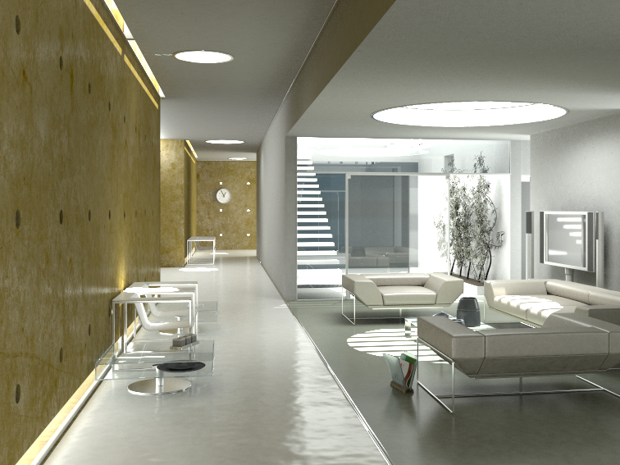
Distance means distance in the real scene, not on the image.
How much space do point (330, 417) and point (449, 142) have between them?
7.89 meters

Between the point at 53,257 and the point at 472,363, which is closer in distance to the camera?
the point at 53,257

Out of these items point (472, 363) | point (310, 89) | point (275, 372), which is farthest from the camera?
point (310, 89)

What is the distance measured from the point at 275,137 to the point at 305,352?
7207 millimetres

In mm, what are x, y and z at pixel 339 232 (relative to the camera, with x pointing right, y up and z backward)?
(487, 1, -12123)

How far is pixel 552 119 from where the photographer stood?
954 centimetres

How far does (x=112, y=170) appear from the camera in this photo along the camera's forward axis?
6.96 meters

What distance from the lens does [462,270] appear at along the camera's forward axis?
15072mm

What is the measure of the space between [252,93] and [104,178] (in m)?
5.21

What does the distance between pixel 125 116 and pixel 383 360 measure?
374 cm

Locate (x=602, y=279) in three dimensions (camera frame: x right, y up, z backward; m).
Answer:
(3.59, -0.58, -8.82)

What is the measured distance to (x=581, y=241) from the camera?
9468 mm

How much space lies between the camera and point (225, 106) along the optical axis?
12717mm

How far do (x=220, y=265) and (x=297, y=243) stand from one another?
7874mm

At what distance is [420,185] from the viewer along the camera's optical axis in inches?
481

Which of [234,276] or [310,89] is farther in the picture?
[234,276]

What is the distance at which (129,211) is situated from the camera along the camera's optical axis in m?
8.15

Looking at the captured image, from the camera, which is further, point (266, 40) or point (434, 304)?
point (434, 304)

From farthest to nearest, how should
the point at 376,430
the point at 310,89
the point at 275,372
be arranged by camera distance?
the point at 310,89, the point at 275,372, the point at 376,430

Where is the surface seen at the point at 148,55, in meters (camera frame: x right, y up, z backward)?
(-1.89, 2.07, -8.53)

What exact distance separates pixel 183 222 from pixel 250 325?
9.88 meters

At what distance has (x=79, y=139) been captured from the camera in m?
5.37

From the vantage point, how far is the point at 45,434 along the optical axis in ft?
15.0
